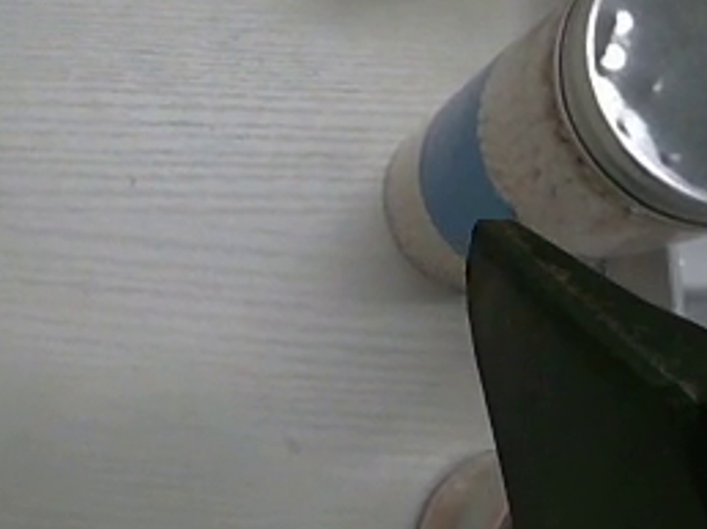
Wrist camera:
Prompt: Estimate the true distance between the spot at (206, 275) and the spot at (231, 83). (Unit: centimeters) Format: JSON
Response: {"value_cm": 6.2}

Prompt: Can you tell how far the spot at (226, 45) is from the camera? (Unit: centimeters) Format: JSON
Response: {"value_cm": 33.9}

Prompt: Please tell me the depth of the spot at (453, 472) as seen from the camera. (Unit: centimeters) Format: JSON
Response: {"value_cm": 33.3}

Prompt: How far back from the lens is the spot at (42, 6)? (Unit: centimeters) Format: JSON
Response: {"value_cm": 32.8}

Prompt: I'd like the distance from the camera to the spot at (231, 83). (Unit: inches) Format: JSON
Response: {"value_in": 13.3}

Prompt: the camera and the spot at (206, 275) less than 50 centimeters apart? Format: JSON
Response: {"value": true}

